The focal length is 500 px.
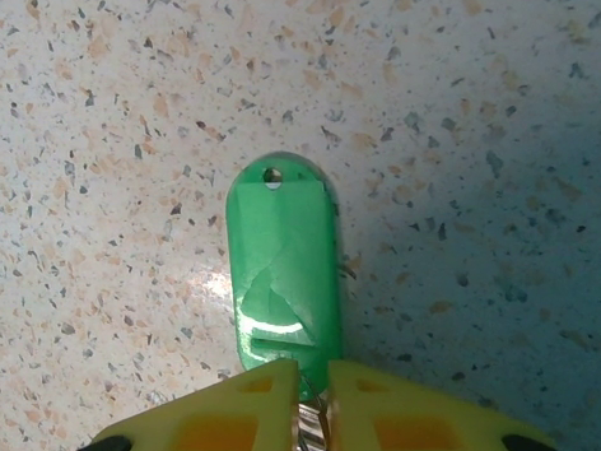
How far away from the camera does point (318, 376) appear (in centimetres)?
9.9

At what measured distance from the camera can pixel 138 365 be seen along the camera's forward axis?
121 mm

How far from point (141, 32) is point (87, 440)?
0.104m

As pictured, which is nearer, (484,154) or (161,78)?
(484,154)

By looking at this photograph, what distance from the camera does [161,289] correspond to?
113 millimetres

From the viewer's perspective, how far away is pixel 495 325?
0.087m

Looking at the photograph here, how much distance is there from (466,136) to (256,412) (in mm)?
54

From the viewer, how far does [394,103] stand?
0.278ft

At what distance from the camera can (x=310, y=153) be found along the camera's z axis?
0.092 meters

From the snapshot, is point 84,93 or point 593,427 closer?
point 593,427

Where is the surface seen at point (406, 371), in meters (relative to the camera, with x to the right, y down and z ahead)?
(0.020, 0.027, 0.095)

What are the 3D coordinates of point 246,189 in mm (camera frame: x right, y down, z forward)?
(-11, -7, 98)

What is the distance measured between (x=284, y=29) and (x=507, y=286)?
60 millimetres

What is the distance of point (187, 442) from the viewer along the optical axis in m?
0.073

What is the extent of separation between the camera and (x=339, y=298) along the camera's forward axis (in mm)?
97

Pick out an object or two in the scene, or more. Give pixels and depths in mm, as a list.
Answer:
- green key (280, 259): 97 mm

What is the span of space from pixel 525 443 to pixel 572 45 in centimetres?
5.7
